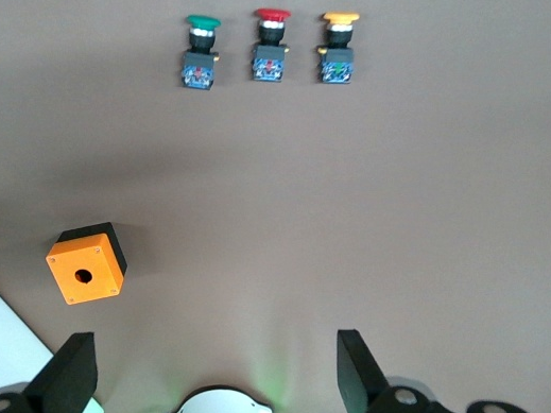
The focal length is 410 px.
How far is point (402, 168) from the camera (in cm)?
56.3
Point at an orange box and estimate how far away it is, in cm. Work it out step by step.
Pixel: (87, 265)
Edge pixels: (77, 228), (95, 300)
Size in pixels = sqrt((95 - 77)**2 + (300 - 228)**2) = 74 px
Physical size ~ 10.0 cm
Distance = focal length * physical size / size in pixels = 410 * 10.0 / 74 = 55.4 cm
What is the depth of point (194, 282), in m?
0.614
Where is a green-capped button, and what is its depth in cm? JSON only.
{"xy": [203, 50], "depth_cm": 46.3}
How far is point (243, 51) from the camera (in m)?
0.487
